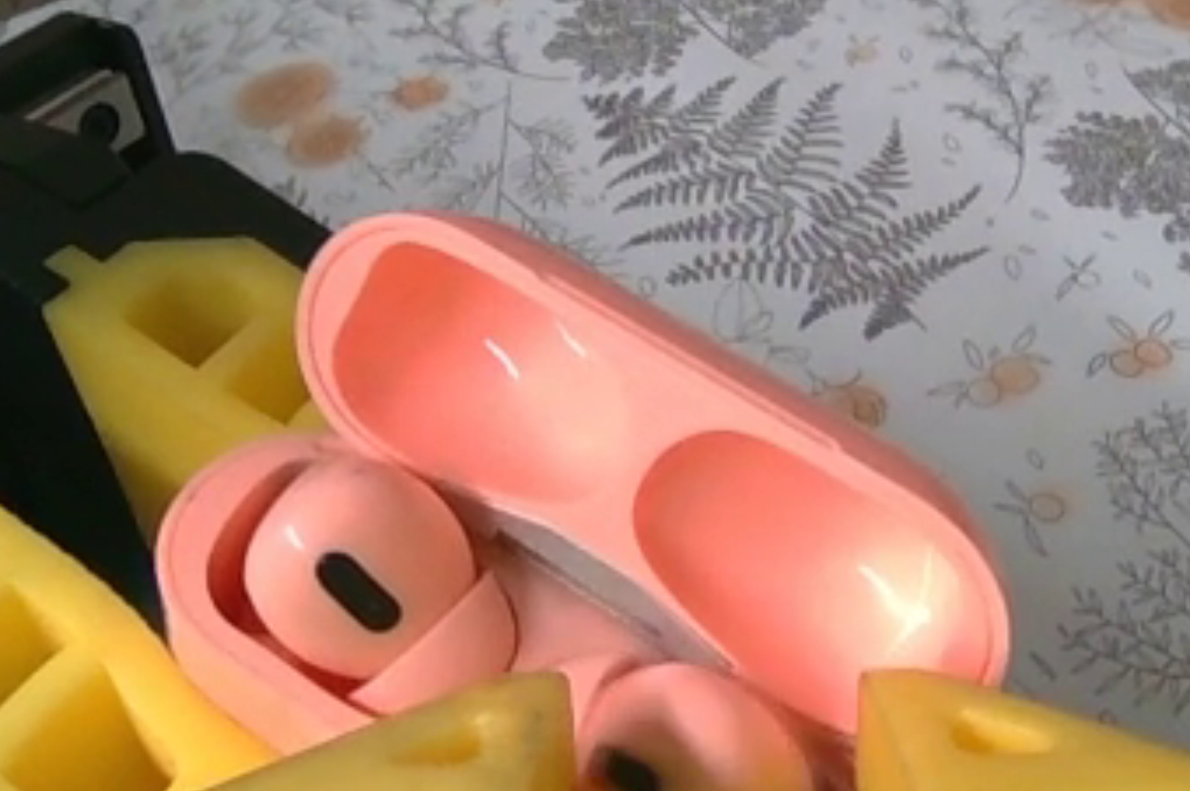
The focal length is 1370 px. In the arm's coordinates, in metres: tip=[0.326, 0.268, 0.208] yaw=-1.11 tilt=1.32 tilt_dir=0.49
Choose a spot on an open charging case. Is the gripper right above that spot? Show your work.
Open charging case: pixel (642, 446)
Spot straight below the gripper: (717, 736)
Gap right in the image ≈ -0.005 m
Gap up in the image ≈ 0.018 m
Image right, in the arm's axes = (cos(yaw), sin(yaw)) = (cos(-1.11), sin(-1.11)) = (0.445, -0.896)
Image up, in the arm's axes = (-sin(yaw), cos(yaw)) = (0.896, 0.445)
Move = gap right × image right + gap up × image up = -0.005 × (0.445, -0.896) + 0.018 × (0.896, 0.445) = (0.014, 0.012) m
Target = tip + move = (0.326, 0.268) + (0.014, 0.012) = (0.340, 0.280) m
Distance to move = √(0.014² + 0.012²) = 0.018 m
Lined up (within 0.02 m)? 0.018 < 0.02, so yes
